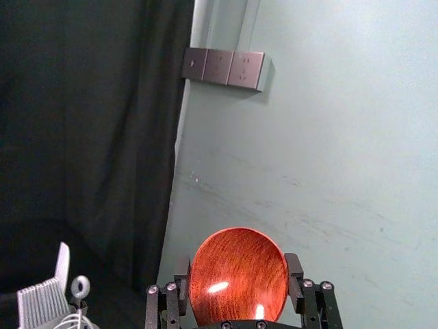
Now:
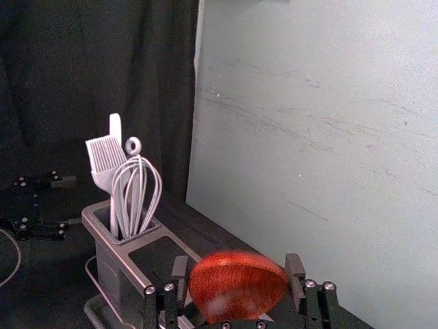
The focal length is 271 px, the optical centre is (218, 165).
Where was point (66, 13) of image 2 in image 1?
[50, 99]
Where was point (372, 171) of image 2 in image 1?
[352, 276]
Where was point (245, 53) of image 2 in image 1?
[224, 144]
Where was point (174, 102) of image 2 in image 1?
[151, 184]
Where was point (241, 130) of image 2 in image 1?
[218, 218]
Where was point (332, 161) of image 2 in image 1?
[310, 260]
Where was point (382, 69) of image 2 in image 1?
[355, 175]
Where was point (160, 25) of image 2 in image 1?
[144, 112]
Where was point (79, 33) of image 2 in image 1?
[60, 117]
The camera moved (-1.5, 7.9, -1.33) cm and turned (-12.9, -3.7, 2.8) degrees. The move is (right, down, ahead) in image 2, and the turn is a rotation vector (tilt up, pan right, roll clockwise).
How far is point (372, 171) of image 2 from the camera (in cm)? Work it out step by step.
Same point in image 1: (352, 276)
Lens distortion: small
Corrected for the turn = (352, 276) rotated by (12.9, 3.7, -2.8) degrees = (369, 206)
Shift in y = 206 − 171 = 35 px
Pixels from centre = 206 − 165 = 41 px
Depth = (focal length × move down − pixels from centre × move ahead) ÷ shift = (271 × 7.9 − 41 × (-1.33)) ÷ 35 = (2140.9 − (-54.53)) ÷ 35 = 2195.43 ÷ 35 = 62.7 cm
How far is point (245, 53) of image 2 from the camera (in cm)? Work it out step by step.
Same point in image 1: (224, 144)
Lens distortion: small
Corrected for the turn = (224, 144) rotated by (12.9, 3.7, -2.8) degrees = (240, 80)
Shift in y = 80 − 53 = 27 px
Pixels from centre = 80 − 165 = -85 px
Depth = (focal length × move down − pixels from centre × move ahead) ÷ shift = (271 × 7.9 − (-85) × (-1.33)) ÷ 27 = (2140.9 − 113.05) ÷ 27 = 2027.85 ÷ 27 = 75.1 cm
